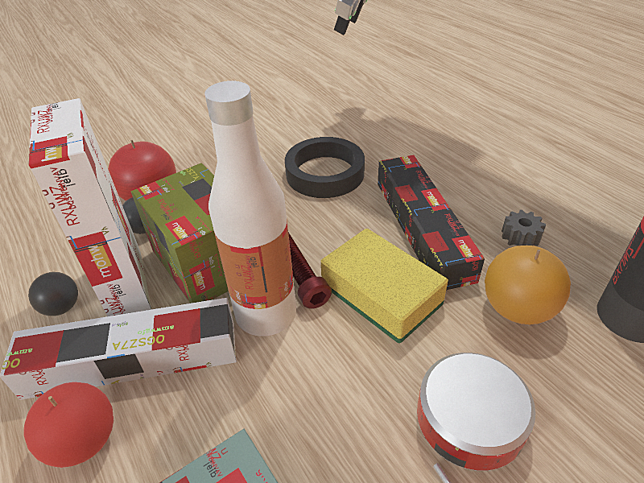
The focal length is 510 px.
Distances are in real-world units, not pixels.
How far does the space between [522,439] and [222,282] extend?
297mm

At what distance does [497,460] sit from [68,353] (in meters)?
0.347

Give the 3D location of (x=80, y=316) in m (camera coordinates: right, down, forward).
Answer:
(-0.237, 0.074, 0.496)

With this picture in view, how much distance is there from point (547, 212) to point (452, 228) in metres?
0.148

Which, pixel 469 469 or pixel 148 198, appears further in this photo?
pixel 148 198

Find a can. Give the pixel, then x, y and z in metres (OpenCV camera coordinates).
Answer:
[475, 411], at (0.113, 0.126, 0.373)

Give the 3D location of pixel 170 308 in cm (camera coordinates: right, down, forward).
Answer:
(-13.5, 6.0, 45.0)

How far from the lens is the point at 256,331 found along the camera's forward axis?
46.8 cm

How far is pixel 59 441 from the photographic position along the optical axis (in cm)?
35.5

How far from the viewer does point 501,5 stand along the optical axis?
1.077 m

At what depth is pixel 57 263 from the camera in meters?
0.552

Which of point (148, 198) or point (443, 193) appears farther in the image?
point (443, 193)

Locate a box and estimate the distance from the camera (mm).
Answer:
[429,222], 525 mm

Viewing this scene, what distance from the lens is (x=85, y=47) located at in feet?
3.230

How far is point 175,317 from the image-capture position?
443 mm

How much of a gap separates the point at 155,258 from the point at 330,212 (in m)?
0.204

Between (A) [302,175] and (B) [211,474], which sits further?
(A) [302,175]

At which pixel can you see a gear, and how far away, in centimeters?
(522, 229), 53.6 centimeters

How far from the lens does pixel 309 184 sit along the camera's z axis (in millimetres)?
609

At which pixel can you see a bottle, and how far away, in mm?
[249,216], 375 mm

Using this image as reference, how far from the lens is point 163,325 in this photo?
17.19 inches
